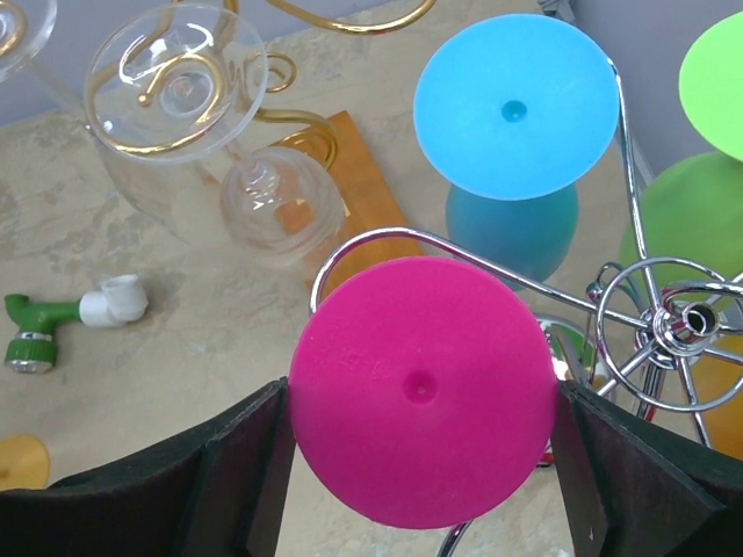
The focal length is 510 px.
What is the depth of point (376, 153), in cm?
56.4
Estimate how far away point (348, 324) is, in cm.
13.9
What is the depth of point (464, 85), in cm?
19.1
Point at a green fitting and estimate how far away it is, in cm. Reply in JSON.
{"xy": [30, 353], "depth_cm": 48.7}
